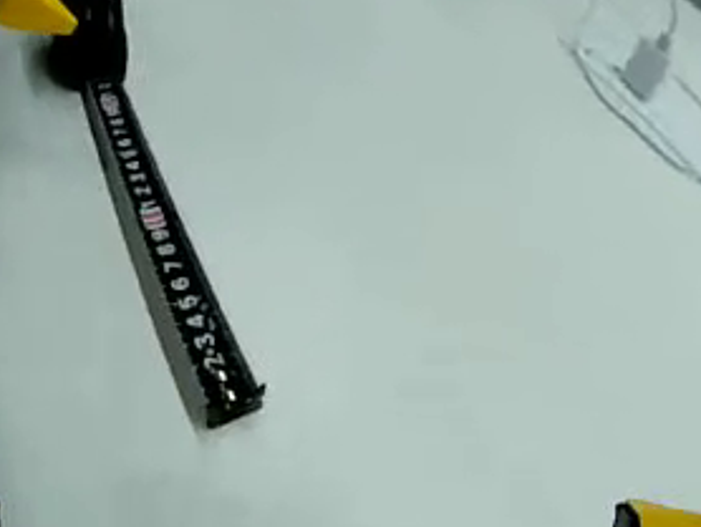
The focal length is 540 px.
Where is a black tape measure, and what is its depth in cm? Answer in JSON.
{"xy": [218, 384], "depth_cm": 19.9}
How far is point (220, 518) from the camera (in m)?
0.179
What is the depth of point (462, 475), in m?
0.200
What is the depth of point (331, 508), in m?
0.186
